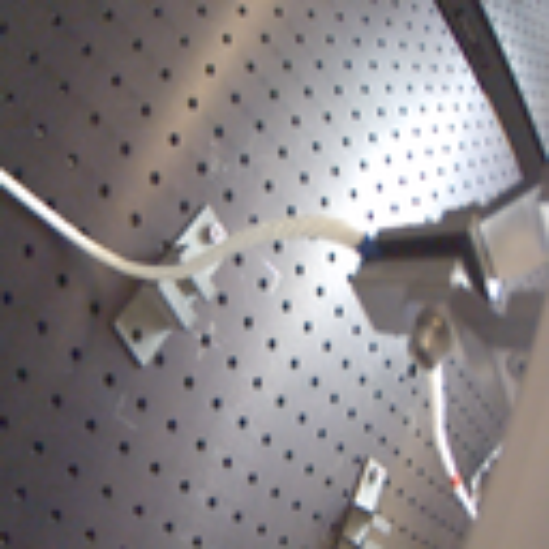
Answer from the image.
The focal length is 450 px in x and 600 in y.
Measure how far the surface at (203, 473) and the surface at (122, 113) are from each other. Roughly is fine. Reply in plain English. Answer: Taking depth into account, the surface at (203, 473) and the surface at (122, 113) are 8 inches apart.
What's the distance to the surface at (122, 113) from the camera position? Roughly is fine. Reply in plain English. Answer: The z-distance from the camera to the surface at (122, 113) is 11 inches.
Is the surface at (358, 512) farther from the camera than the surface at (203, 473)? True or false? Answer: true
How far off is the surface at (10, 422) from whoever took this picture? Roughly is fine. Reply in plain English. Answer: The camera's distance to the surface at (10, 422) comes out to 9 inches.
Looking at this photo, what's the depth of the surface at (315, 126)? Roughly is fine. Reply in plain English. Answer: The surface at (315, 126) is at a depth of 14 inches.
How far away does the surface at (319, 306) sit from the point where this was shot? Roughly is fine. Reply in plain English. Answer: The surface at (319, 306) has a depth from the camera of 14 inches.
